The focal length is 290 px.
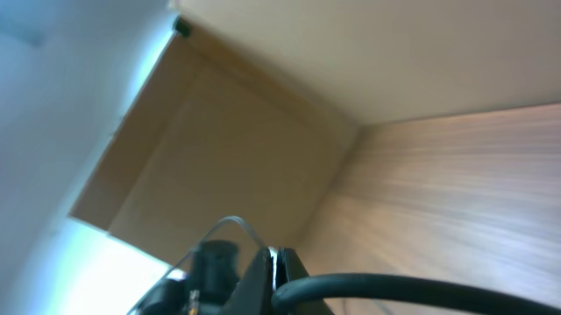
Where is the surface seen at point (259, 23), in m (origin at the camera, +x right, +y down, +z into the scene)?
(-0.048, -0.360, 0.763)

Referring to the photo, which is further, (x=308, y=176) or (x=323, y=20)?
(x=308, y=176)

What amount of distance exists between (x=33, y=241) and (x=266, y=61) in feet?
6.83

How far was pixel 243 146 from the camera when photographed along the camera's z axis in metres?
1.01

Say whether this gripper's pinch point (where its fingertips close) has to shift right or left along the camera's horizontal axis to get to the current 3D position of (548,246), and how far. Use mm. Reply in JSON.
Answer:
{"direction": "right", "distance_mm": 367}

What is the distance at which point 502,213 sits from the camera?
45.7 centimetres

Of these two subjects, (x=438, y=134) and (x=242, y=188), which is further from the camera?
(x=242, y=188)

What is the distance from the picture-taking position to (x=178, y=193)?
38.59 inches

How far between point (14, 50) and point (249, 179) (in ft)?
5.82

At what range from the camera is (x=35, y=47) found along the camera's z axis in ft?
5.58

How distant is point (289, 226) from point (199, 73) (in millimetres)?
629

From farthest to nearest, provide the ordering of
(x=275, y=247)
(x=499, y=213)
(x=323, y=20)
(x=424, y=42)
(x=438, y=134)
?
1. (x=275, y=247)
2. (x=438, y=134)
3. (x=323, y=20)
4. (x=424, y=42)
5. (x=499, y=213)

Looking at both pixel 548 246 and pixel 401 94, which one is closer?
pixel 548 246

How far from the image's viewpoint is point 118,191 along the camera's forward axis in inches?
37.50

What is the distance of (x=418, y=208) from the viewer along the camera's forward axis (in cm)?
62.1

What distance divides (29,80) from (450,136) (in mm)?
2234

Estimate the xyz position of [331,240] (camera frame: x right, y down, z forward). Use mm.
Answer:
(164, 254, 860)

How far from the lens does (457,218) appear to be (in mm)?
526

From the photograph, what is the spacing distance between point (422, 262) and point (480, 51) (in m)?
0.39

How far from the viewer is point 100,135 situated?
6.051 feet

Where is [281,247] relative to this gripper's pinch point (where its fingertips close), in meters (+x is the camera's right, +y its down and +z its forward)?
(0.015, 0.298, 0.947)

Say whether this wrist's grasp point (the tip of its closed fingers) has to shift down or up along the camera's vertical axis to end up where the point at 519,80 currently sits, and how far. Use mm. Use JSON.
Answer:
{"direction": "up", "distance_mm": 166}

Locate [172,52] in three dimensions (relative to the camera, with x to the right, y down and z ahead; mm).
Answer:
(-355, -350, 954)

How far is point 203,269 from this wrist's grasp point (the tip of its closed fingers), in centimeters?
35.2

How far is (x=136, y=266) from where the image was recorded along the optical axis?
6.649 feet

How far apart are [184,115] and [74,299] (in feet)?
6.22

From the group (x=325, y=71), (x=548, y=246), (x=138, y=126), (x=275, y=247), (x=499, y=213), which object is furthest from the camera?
(x=275, y=247)
